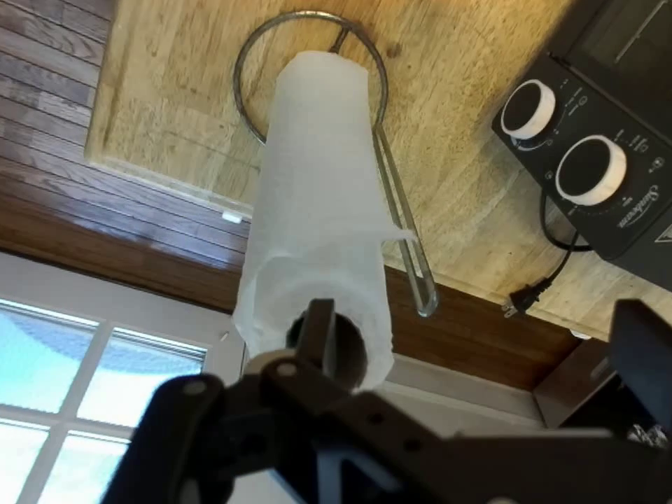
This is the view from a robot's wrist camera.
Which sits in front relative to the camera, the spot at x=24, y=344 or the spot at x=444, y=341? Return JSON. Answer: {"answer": "spot at x=24, y=344"}
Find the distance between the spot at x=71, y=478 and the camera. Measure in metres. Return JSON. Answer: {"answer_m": 1.26}
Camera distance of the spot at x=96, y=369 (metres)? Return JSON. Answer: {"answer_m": 1.51}
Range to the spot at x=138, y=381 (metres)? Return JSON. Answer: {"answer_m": 1.54}
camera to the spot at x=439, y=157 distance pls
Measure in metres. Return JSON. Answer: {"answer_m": 0.47}
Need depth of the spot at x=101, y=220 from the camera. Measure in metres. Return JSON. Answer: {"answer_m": 1.59}
